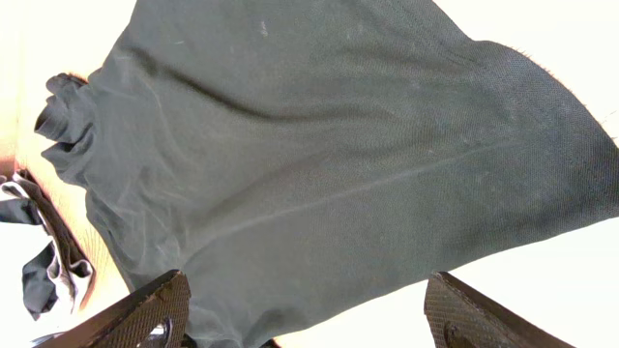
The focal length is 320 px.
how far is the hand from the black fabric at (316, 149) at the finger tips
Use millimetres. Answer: Measured at the fingertips, my distance to the black fabric at (316, 149) is 181 millimetres.
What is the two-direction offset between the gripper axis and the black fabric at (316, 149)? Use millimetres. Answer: In the end effector's frame, pointing the fingers straight at the black fabric at (316, 149) calls for a shift of 7 millimetres to the right and 22 millimetres down.
